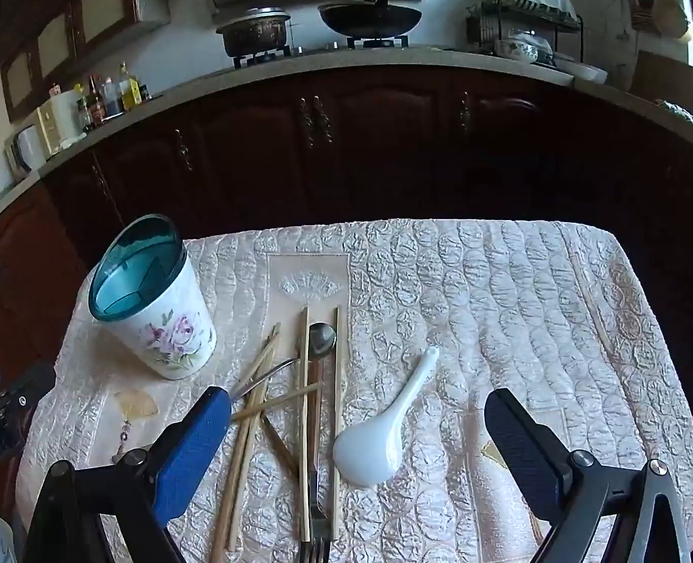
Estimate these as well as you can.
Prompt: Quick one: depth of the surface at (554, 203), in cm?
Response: ~90.0 centimetres

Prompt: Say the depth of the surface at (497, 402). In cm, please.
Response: ~8.9 centimetres

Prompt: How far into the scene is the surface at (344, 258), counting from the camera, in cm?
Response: ~36.0 centimetres

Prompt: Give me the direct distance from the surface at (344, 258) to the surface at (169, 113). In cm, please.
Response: ~80.2 centimetres

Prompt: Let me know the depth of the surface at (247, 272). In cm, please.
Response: ~37.2 centimetres

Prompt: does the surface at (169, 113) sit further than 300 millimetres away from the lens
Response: yep

